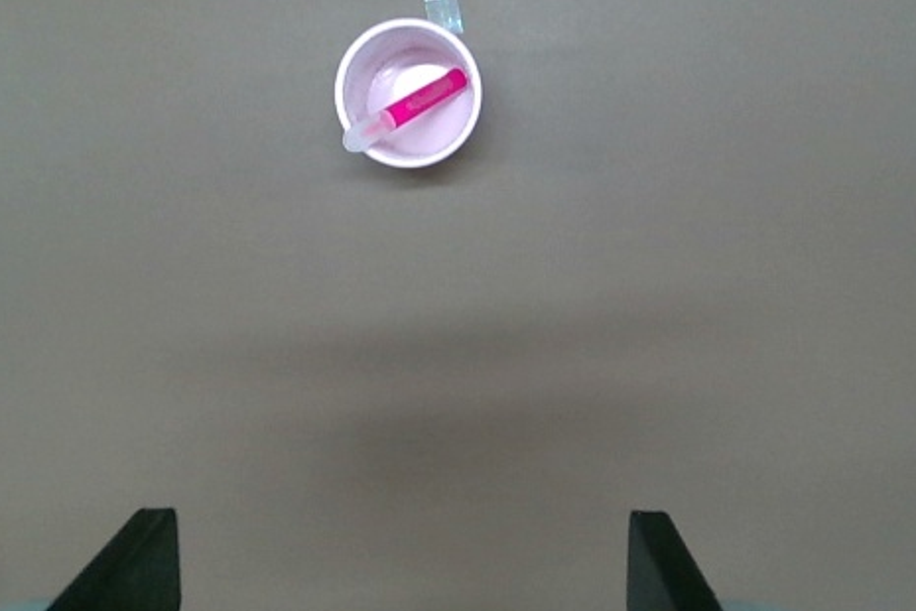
Q: How far ahead of your fingertips is the pink marker, counting only the way the gripper faces, in cm?
A: 31.3 cm.
Q: how far to strafe and how far to raise or lower to aim at the pink marker
(Unit: cm)
A: Left: 3.8 cm, then up: 10.4 cm.
